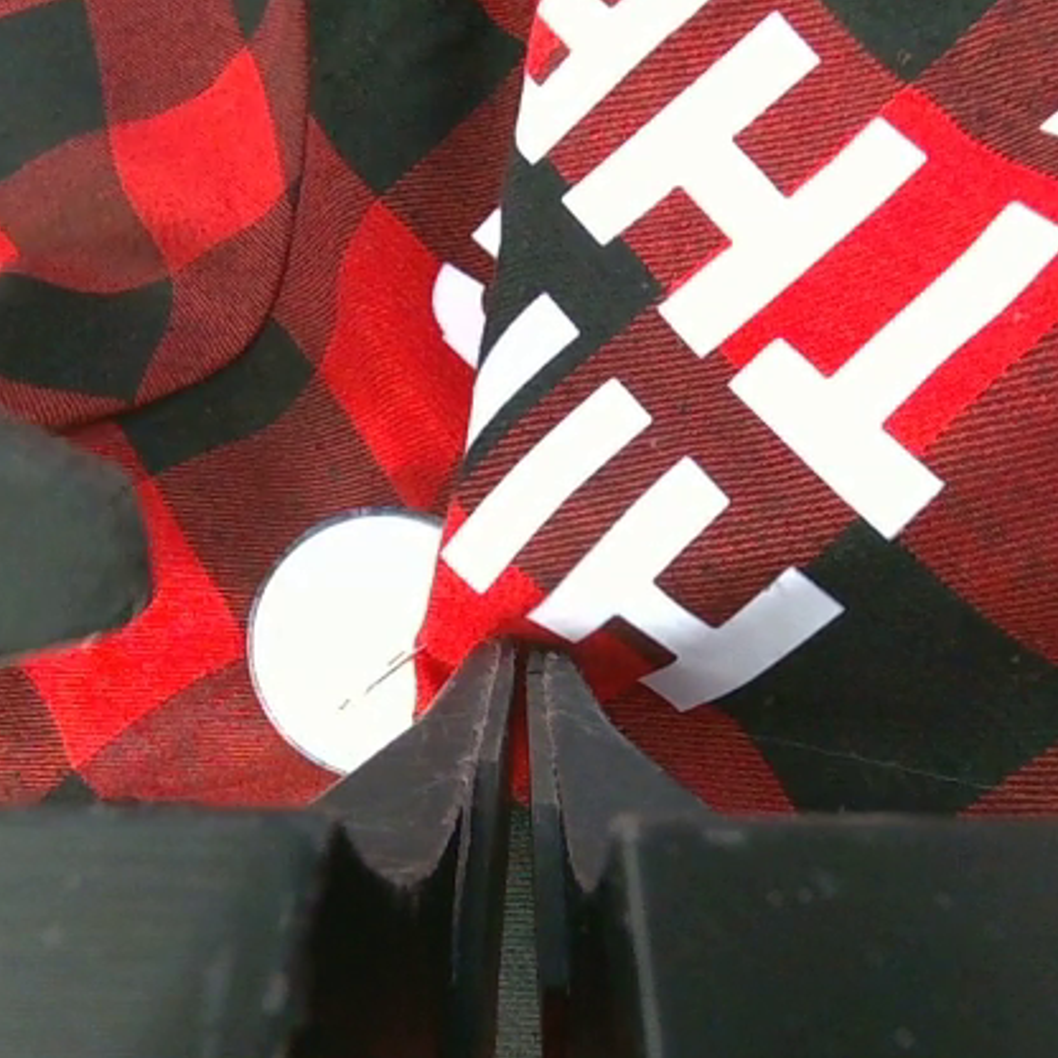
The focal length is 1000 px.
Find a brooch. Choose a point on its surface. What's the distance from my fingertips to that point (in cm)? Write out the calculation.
Where the fingertips would meet: at (514, 665), depth ~ 14.9 cm
Brooch: at (347, 637), depth ~ 15.8 cm
Ahead = object depth - fingertip depth = 15.8 - 14.9 = 0.9 cm
Right of the fingertips ~ -2.7 cm
Down from the fingertips ~ -0.3 cm
Distance = sqrt(ahead**2 + right**2 + down**2) = sqrt(0.9**2 + (-2.7)**2 + (-0.3)**2) = 2.9 cm
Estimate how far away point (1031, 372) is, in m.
0.11
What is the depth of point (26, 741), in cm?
18.1
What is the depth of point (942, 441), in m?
0.11
